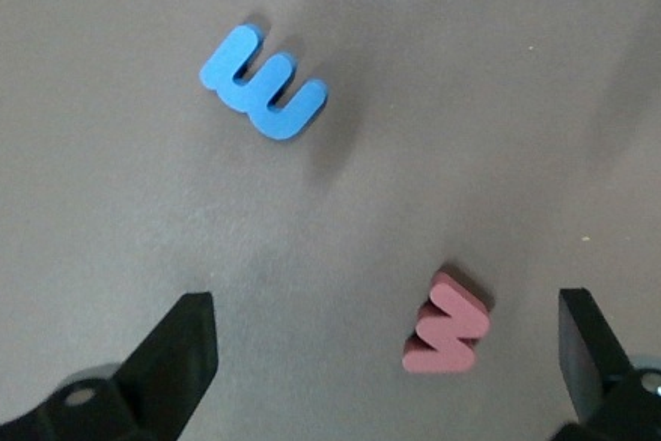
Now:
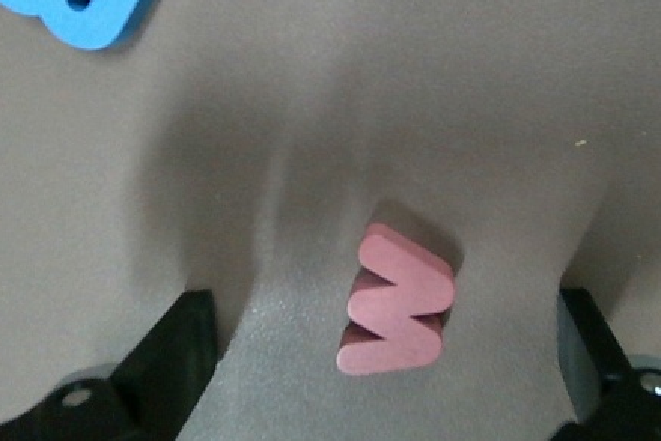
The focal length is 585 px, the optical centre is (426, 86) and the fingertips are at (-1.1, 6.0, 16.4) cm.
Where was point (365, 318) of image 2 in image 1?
[426, 335]
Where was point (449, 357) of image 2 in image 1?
[480, 367]
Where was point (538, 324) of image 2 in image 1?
[539, 351]
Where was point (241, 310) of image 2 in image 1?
[343, 320]
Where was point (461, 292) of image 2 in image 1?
[492, 325]
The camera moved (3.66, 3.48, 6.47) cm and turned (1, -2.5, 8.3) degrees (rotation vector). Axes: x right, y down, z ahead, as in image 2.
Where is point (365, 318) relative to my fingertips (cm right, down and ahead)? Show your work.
Match in image 1: (426, 335)
Lens distortion: small
Corrected for the turn = (426, 335) rotated by (-1, 2.5, -8.3) degrees = (489, 343)
Shift in x = 489 − 365 = 124 px
Pixels from centre = 489 − 426 = 63 px
Depth = (focal length × move right − pixels from centre × move ahead) ÷ shift = (585 × 3.66 − 63 × 6.47) ÷ 124 = (2141.1 − 407.61) ÷ 124 = 1733.49 ÷ 124 = 14.0 cm
Right of the camera = (x − centre x) × depth ÷ focal length = (365 − 426) × 14.0 ÷ 585 = -1.5 cm
Down from the camera = (y − centre y) × depth ÷ focal length = (318 − 86) × 14.0 ÷ 585 = 5.6 cm
From the fingertips = (right, down, depth) − fingertips = (-1.5, 5.6, 14.0) − (-1.1, 6.0, 16.4) = (-0.4, -0.4, -2.4) cm
If I closed now, would that point be between the fingertips? yes
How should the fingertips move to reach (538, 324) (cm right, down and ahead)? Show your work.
Match in image 1: (539, 351)
Lens distortion: small
Corrected for the turn = (539, 351) rotated by (-1, 2.5, -8.3) degrees = (605, 345)
Shift in x = 605 − 538 = 67 px
Pixels from centre = 605 − 426 = 179 px
Depth = (focal length × move right − pixels from centre × move ahead) ÷ shift = (585 × 3.66 − 179 × 6.47) ÷ 67 = (2141.1 − 1158.13) ÷ 67 = 982.97 ÷ 67 = 14.7 cm
Right of the camera = (x − centre x) × depth ÷ focal length = (538 − 426) × 14.7 ÷ 585 = 2.8 cm
Down from the camera = (y − centre y) × depth ÷ focal length = (324 − 86) × 14.7 ÷ 585 = 6.0 cm
From the fingertips = (right, down, depth) − fingertips = (2.8, 6.0, 14.7) − (-1.1, 6.0, 16.4) = (3.9, 0.0, -1.7) cm
If I closed now, would that point be between the fingertips? maybe
